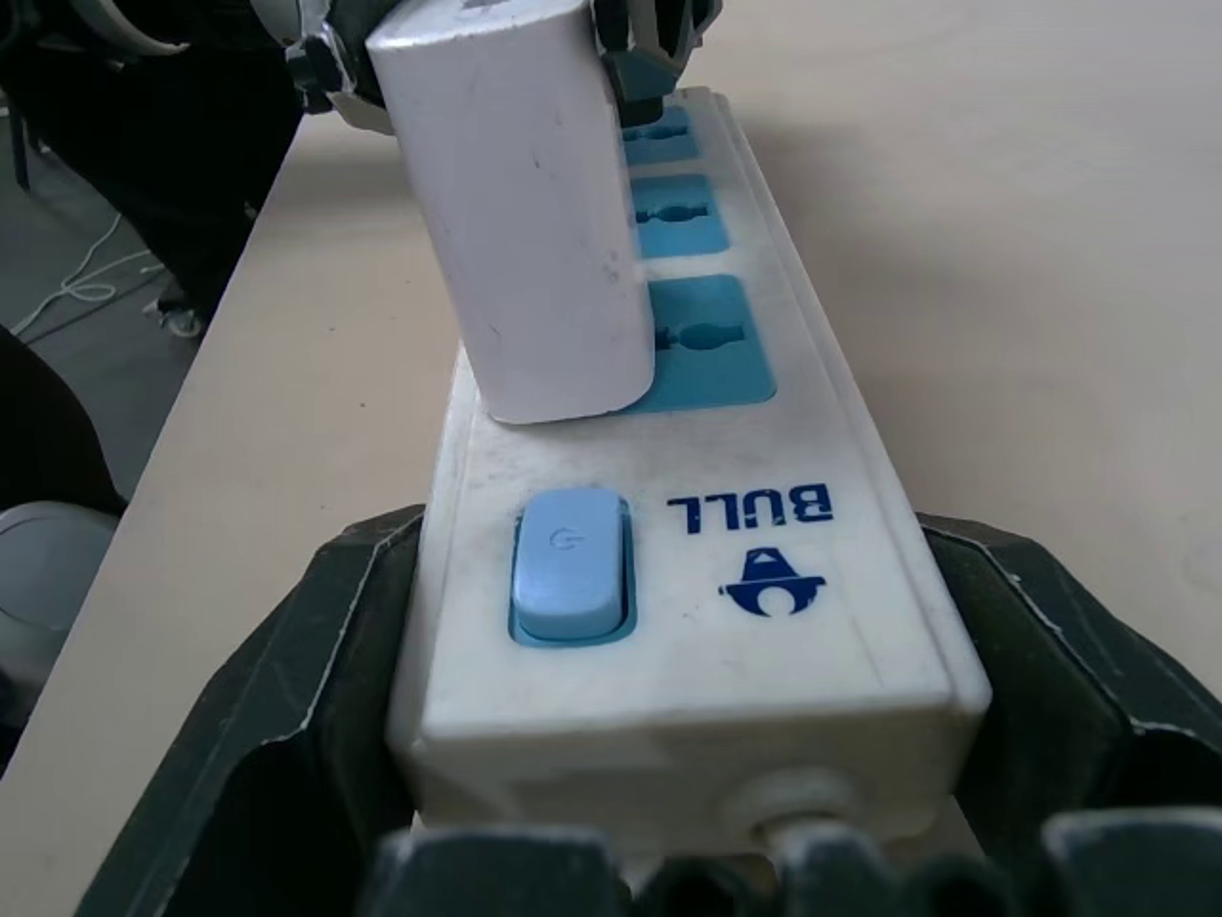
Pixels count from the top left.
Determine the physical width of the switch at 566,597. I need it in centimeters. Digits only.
1.1
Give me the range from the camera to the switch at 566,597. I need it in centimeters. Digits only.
7.2
